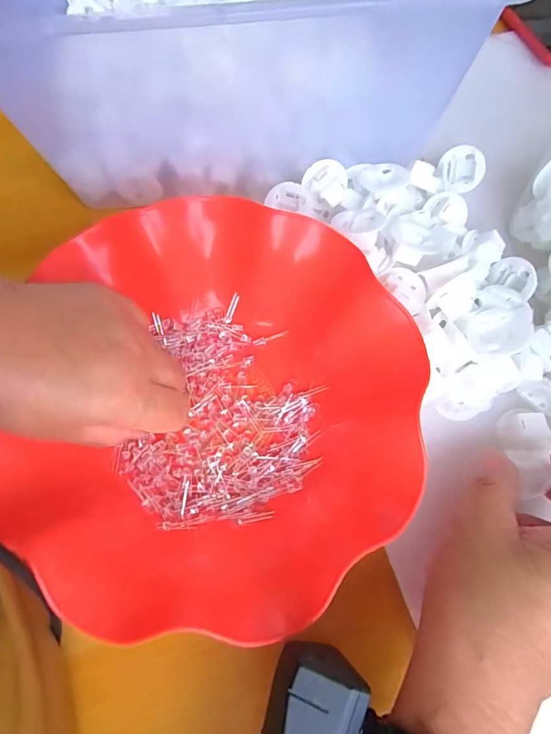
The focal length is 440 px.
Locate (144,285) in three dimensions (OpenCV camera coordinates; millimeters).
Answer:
(-86, -54, 288)

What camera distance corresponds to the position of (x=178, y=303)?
296 millimetres

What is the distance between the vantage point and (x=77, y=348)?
0.197 m

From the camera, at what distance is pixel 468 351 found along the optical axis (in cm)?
26.2

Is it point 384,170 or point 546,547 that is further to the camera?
point 384,170

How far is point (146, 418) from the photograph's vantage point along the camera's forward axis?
0.716 feet

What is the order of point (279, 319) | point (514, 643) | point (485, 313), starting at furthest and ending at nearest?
1. point (279, 319)
2. point (485, 313)
3. point (514, 643)

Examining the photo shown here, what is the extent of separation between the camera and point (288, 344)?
297mm

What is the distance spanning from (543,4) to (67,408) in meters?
0.654

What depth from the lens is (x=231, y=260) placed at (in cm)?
28.6

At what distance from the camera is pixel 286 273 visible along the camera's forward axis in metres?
0.282

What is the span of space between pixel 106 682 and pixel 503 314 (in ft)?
0.968

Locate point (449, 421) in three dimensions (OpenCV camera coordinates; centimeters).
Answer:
(10.8, 3.4, 27.6)

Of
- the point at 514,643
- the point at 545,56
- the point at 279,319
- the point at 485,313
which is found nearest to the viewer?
the point at 514,643

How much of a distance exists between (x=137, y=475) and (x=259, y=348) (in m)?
0.111

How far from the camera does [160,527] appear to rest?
0.819ft

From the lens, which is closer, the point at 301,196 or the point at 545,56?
the point at 301,196

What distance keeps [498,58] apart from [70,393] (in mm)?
471

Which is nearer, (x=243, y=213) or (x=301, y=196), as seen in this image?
(x=243, y=213)

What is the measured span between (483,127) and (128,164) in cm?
36.8

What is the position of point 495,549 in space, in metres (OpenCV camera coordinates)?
(0.095, 0.079, 0.193)

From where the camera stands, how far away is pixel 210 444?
0.274 meters

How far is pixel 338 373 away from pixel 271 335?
2.20 inches
